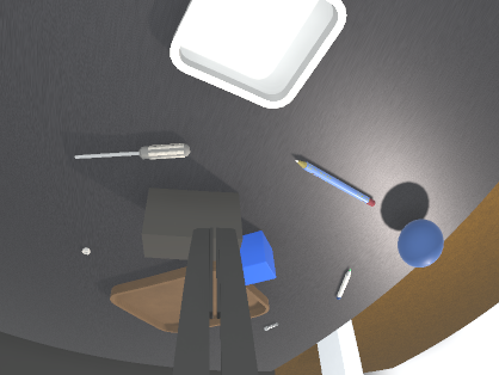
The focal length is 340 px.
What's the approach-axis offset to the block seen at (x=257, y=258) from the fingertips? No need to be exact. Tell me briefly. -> Roughly 152 millimetres ahead of the tips.
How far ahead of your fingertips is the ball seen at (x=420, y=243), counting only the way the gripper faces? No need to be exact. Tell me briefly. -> I'd say 145 millimetres.
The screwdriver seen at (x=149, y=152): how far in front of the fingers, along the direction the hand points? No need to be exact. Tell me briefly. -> Roughly 175 millimetres ahead of the tips.
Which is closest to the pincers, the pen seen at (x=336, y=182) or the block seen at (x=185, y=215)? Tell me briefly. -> The block sits closer.
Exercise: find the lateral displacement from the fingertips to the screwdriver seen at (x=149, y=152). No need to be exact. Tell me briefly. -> Approximately 60 millimetres left.
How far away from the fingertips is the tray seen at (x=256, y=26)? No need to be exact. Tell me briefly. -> I'd put it at 184 millimetres.
